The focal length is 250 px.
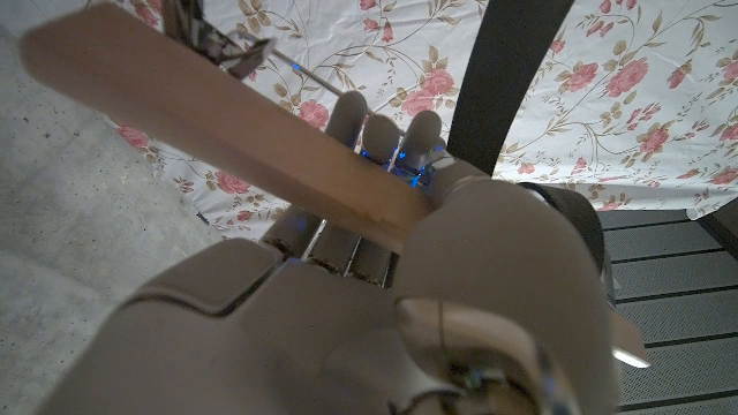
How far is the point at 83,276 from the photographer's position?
530mm

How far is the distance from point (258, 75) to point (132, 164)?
0.48m

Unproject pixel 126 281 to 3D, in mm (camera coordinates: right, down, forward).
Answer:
(-582, 153, 622)

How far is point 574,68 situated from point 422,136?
20.83 inches

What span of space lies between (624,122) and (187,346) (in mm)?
790

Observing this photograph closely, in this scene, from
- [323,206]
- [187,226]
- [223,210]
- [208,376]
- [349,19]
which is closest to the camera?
[208,376]

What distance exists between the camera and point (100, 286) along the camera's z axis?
1.845 feet

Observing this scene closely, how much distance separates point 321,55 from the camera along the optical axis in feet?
1.39

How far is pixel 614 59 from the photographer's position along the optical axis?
0.45 metres

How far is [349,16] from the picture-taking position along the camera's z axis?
1.274 ft

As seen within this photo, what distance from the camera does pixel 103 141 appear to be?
0.59 m

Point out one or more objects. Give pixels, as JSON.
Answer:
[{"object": "stick", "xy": [231, 127]}]

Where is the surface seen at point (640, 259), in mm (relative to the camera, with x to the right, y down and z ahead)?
(1514, 233, 1404)

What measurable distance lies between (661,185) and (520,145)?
0.48 metres

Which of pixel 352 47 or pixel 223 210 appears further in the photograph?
pixel 223 210

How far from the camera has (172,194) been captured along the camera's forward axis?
0.78 meters

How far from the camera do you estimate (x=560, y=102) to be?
49.8cm

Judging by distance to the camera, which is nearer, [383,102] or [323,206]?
[323,206]
